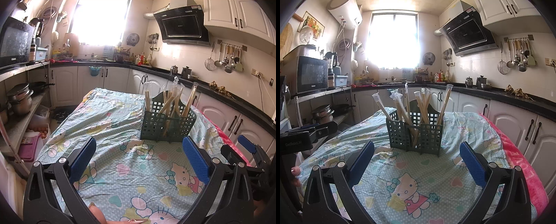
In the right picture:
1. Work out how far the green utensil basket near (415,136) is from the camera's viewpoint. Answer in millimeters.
About 319 mm from the camera.
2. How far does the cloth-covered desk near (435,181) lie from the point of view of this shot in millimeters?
Around 215 mm.
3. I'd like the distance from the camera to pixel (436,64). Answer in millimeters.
2186 mm or so.
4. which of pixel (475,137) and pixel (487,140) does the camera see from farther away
Pixel (475,137) is further away.
